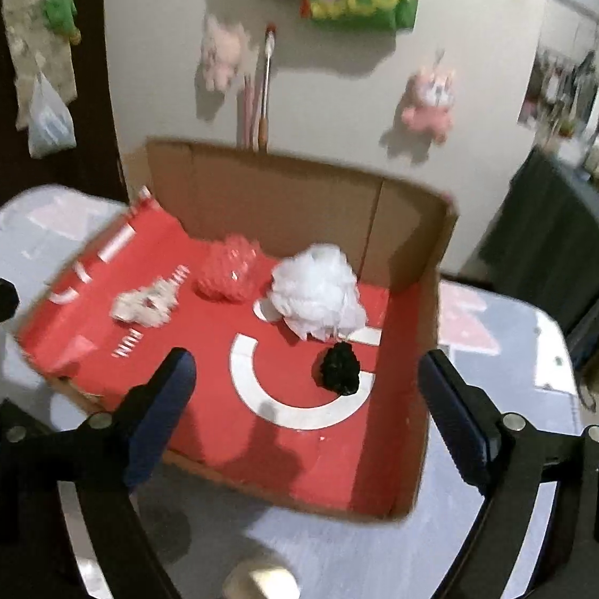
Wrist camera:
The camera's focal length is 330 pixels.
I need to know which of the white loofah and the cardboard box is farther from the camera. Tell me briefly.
The cardboard box is further.

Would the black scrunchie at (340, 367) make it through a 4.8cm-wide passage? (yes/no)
Yes.

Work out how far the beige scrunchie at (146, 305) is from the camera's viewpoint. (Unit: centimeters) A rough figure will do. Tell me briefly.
The camera is 31cm from the beige scrunchie at (146, 305).

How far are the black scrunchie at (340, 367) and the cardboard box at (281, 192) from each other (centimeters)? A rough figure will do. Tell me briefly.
Estimated: 19cm.

